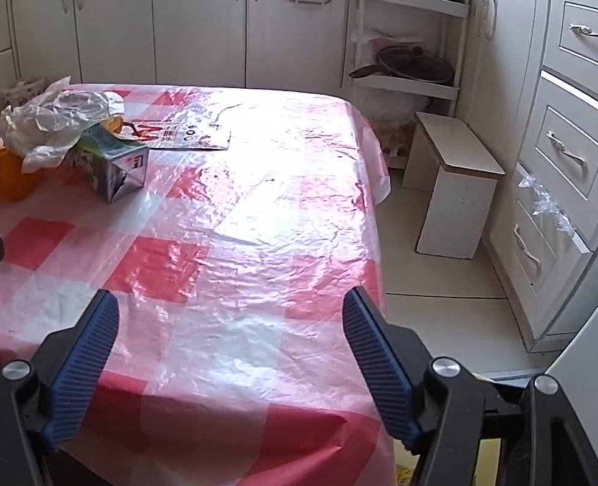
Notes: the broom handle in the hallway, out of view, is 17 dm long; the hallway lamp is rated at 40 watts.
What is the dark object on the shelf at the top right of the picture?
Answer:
A frying pan with a lid
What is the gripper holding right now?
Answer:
The gripper isn't holding anything; its jaws are open and empty.
Could you estimate how much farther the small white stool located at (456,188) is from the camera than the point located at (191,132)?
Answer:
0.448 m
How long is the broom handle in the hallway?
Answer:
According to the notes, the broom handle is 17 dm long.
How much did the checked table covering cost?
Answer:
I can't tell its price from the photo.
